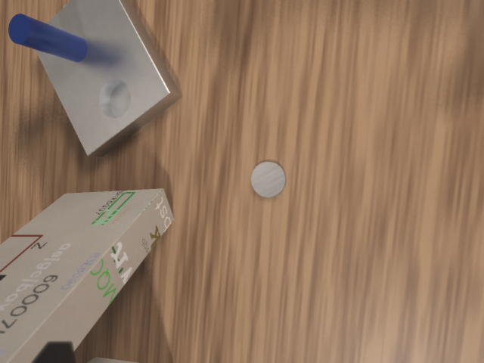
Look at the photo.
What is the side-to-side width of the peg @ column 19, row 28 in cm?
1.6 centimetres
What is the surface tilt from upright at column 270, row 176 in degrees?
90 deg
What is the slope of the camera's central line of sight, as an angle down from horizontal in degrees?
69 deg
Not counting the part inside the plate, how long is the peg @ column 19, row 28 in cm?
4.3 centimetres
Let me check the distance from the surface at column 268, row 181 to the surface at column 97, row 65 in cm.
13.0 centimetres
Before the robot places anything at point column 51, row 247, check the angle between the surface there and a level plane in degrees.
63 deg
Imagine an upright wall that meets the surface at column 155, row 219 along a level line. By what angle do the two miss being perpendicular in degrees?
90 deg
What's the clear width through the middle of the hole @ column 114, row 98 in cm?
2.4 centimetres
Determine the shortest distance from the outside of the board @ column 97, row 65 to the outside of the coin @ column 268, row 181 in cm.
6.5 centimetres
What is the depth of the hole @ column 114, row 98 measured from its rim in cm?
1.0 centimetres
